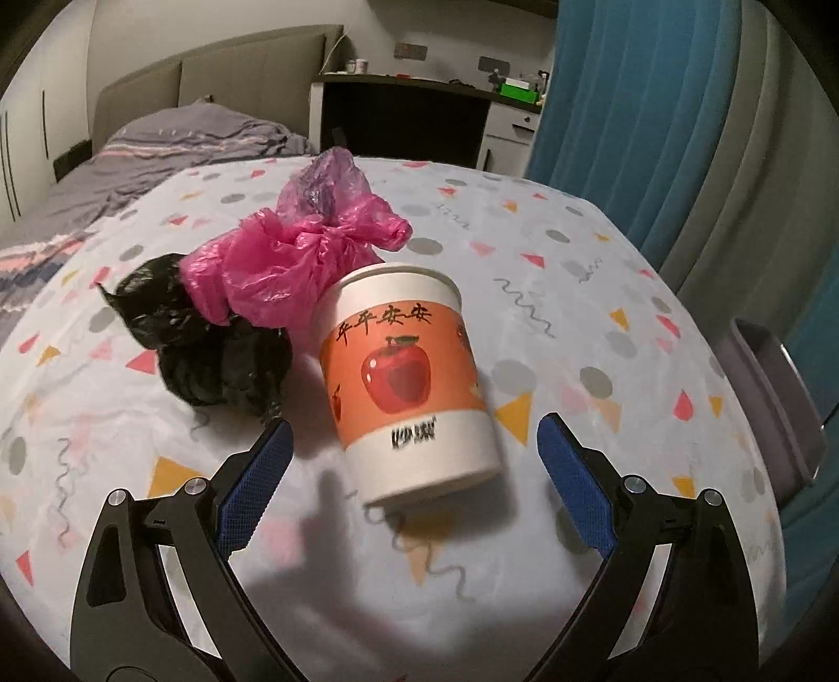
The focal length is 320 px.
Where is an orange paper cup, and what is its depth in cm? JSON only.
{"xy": [397, 363], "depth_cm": 10.4}
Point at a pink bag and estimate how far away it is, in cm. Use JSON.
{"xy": [266, 270], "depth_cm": 10.4}
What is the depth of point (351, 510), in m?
0.12
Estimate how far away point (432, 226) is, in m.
0.31
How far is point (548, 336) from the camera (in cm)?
21.7
